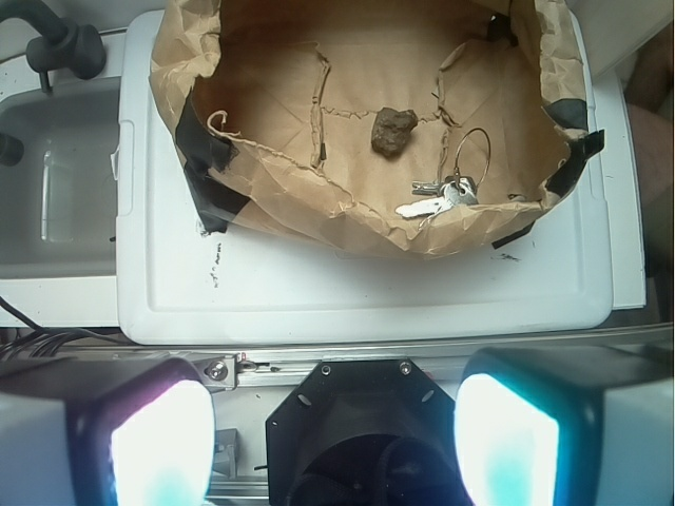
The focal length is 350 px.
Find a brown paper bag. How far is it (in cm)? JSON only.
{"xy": [317, 216], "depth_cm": 17.1}
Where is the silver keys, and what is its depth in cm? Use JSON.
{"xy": [442, 199], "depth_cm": 28.2}
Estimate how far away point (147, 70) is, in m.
0.299
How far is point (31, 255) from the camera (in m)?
0.314
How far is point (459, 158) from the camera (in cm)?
28.7
